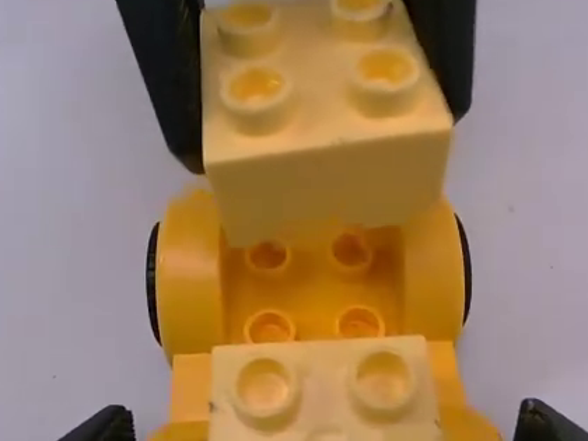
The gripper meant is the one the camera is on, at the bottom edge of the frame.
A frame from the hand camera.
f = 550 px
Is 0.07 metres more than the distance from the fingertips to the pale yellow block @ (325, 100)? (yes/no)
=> Yes.
